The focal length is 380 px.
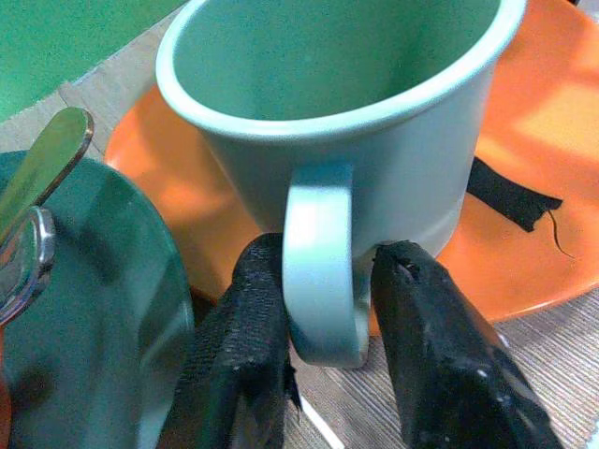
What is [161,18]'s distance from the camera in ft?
0.925

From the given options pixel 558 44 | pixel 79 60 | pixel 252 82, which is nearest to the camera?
pixel 252 82

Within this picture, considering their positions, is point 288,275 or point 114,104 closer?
point 288,275

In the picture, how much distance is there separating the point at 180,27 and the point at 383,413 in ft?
0.438

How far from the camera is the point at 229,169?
0.094 meters

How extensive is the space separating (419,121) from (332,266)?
0.032 metres

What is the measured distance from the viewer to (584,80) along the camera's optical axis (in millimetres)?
164

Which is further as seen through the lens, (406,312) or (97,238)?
(97,238)

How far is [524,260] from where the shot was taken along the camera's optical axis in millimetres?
133

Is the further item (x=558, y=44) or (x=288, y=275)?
(x=558, y=44)

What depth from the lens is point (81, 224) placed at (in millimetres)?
161

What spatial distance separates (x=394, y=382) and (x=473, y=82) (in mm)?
61

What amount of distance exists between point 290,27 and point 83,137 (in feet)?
0.239

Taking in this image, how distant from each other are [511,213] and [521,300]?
33 mm

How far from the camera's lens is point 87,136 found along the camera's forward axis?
0.108m

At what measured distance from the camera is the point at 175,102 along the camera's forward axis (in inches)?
3.38

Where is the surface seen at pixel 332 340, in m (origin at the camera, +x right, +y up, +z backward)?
(0.006, -0.022, -0.073)

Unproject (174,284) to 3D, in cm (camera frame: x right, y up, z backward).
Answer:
(-4.1, -2.0, -12.3)

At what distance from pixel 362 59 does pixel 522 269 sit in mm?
92

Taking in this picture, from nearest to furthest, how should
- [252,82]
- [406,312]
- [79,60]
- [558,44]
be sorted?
[406,312] → [252,82] → [558,44] → [79,60]

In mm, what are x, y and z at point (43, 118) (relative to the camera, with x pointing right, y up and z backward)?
(-177, 73, -258)

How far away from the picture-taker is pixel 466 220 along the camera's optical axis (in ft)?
0.476

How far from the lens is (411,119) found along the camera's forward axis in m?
0.071
